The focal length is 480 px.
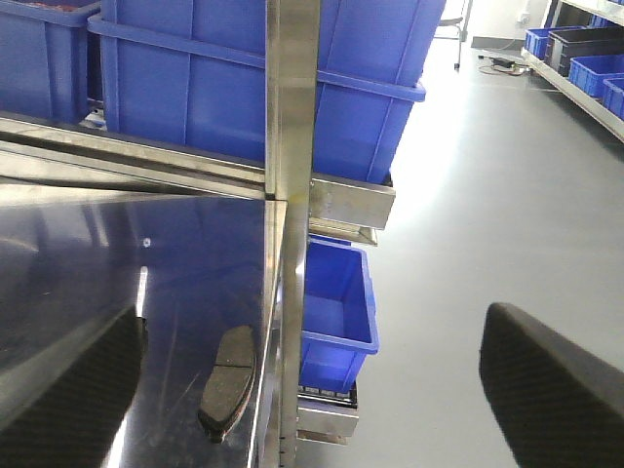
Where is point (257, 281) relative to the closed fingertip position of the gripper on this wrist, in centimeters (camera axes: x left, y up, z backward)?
(5.9, -4.1, -41.5)

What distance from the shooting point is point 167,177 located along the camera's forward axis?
701 mm

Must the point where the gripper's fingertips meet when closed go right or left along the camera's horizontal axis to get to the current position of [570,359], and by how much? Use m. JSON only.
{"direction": "right", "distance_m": 0.049}

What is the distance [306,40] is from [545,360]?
530 millimetres

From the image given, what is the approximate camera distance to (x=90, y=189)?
678mm

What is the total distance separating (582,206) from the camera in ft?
8.40

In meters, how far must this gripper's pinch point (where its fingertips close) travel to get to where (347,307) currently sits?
1.23

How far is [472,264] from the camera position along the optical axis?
2.05 meters

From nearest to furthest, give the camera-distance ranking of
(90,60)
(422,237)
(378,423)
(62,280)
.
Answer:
(62,280) < (90,60) < (378,423) < (422,237)

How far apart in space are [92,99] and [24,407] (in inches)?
30.96

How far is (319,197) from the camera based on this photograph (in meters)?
0.75

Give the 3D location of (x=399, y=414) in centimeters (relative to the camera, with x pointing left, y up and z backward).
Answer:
(-25.4, -56.8, -139.7)

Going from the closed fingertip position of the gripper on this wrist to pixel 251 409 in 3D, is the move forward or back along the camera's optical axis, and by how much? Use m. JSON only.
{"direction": "forward", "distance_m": 0.275}

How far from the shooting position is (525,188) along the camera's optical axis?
2.68 metres

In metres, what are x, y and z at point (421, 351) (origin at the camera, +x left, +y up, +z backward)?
(-0.369, -0.447, -1.613)

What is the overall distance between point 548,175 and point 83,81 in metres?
2.73

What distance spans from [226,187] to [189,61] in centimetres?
18.2

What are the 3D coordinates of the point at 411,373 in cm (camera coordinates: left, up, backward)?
(-31.8, -49.3, -152.6)

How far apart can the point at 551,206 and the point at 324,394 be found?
1.93 meters

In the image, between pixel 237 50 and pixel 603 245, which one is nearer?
pixel 237 50

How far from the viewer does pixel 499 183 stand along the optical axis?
8.893ft

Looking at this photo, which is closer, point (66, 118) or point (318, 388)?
point (66, 118)

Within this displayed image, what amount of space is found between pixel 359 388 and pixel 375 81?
1.05m

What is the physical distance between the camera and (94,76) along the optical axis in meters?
0.75

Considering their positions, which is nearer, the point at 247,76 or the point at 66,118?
the point at 247,76

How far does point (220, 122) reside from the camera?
0.73 m

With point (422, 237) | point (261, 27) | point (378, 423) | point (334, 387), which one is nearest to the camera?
point (261, 27)
